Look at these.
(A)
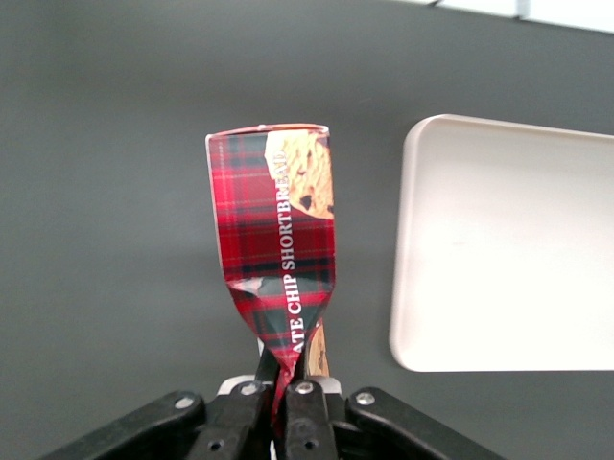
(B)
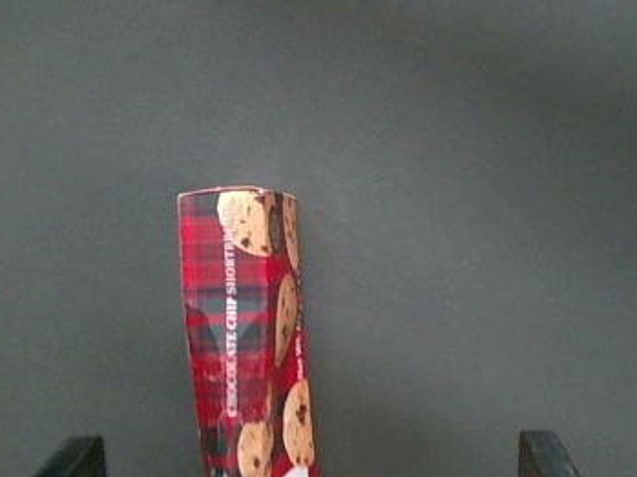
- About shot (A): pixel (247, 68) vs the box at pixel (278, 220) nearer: The box at pixel (278, 220)
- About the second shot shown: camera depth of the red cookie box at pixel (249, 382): 33 cm
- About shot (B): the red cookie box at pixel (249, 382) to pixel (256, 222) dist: 7 cm
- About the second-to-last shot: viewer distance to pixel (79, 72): 31 cm
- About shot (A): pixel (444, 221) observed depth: 37 cm
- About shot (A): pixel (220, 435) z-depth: 9 cm
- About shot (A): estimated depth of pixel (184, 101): 33 cm
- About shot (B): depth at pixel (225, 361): 33 cm
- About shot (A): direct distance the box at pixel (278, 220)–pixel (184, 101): 25 cm
